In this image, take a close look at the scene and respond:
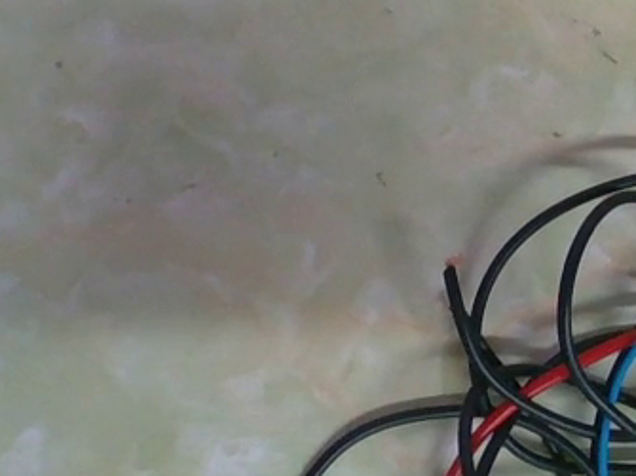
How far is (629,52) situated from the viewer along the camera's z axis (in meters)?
0.215

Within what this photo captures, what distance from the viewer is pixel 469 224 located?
8.01 inches

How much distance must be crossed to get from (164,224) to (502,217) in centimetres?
9.1

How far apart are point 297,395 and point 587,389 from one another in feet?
0.232

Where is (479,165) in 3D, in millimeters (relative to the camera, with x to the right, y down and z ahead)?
(45, -20, 205)

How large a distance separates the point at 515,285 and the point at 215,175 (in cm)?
8.6

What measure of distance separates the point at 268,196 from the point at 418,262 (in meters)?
0.044

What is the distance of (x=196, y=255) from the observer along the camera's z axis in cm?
19.2

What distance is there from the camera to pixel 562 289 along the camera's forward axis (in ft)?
0.614

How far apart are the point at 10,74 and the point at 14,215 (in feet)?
0.120

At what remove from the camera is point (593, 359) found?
191mm

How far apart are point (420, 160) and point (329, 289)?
0.141 ft

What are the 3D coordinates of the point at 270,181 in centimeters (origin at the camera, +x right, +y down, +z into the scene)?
(-1.2, -1.5, 19.7)

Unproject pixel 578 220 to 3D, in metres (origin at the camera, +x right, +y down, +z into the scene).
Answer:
(0.073, -0.005, 0.208)

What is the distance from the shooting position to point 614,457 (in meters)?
0.202

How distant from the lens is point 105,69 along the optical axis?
0.634 ft

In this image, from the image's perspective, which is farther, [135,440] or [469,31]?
[469,31]

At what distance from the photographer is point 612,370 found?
0.642 feet

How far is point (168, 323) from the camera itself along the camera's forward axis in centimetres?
19.0

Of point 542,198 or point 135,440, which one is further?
point 542,198
